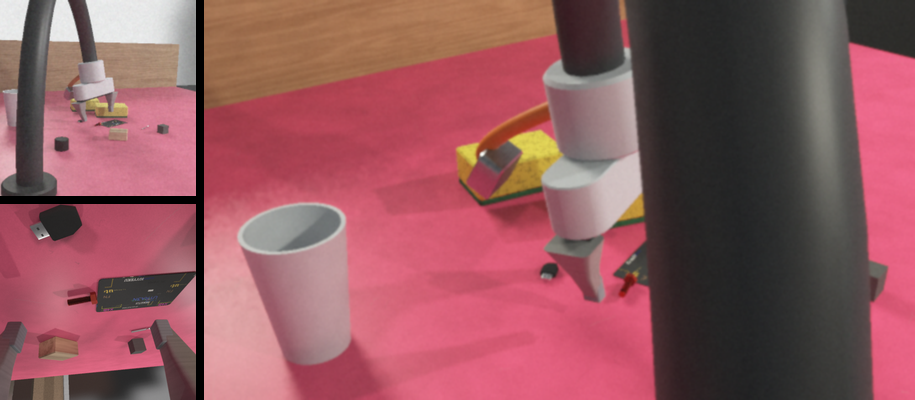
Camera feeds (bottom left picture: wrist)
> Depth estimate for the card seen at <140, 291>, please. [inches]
Roughly 5.4 in from the viewpoint.
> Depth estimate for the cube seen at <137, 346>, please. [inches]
Roughly 10.4 in from the viewpoint.
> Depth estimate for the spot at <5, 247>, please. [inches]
Roughly 3.3 in from the viewpoint.
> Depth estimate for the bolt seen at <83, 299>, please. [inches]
Roughly 5.0 in from the viewpoint.
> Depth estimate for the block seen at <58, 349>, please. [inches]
Roughly 7.8 in from the viewpoint.
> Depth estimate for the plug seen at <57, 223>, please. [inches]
Roughly 2.7 in from the viewpoint.
